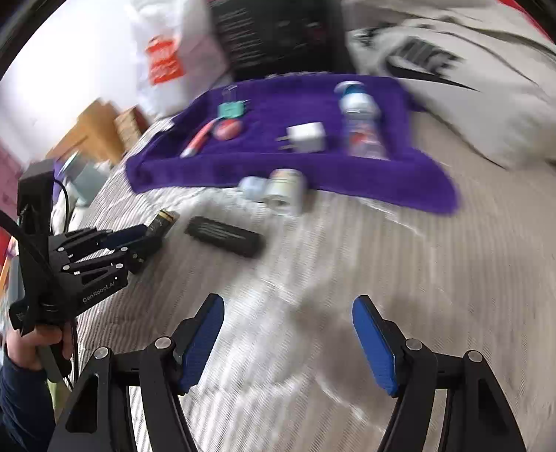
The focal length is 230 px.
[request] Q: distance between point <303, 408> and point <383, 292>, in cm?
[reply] About 9.6 cm, straight-line.
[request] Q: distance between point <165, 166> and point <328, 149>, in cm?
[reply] About 19.0 cm, straight-line.
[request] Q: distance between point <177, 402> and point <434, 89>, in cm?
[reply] About 33.7 cm, straight-line.
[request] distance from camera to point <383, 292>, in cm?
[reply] I'd say 14.1 cm.
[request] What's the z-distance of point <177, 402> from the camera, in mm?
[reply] That's 48 mm.
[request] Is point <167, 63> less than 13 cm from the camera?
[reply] no
